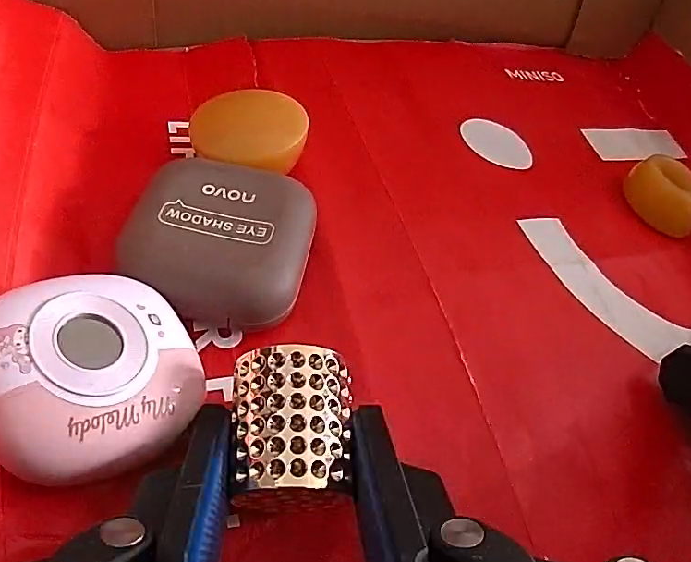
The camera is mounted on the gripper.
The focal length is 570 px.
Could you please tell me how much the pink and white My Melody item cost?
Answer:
Sorry, the photo can't show its price.
what's the gap in depth from the surface at (117, 358) to the surface at (399, 64)
Answer in a sentence.
Answer:
The gap is 5.4 in.
depth of the surface at (315, 84)
Tell me briefly.
Answer:
About 8.7 in.
Depth reading at the red paper at (386, 206)? Tell me briefly.
Answer:
7.2 in from the camera.
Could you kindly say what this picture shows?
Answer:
It shows a gripper at a studded gold cylinder, with a few small items such as an eye shadow case resting on a red printed surface.
Let me know the depth of the studded gold cylinder at (289, 424). Tell me briefly.
Answer:
4.2 in, roughly.
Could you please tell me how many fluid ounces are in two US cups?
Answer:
Two US cups equal 16 US fluid ounces.
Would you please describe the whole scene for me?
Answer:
A gripper with black and blue jaws is at a shiny, studded gold cylinder above a red surface with white printed shapes and lettering. To the left are a pink and white My Melody item, a grey-brown case labelled as eye shadow, and a rounded yellow-orange object. Another yellow-orange object sits at the right edge, and a brown cardboard-like border runs along the top.
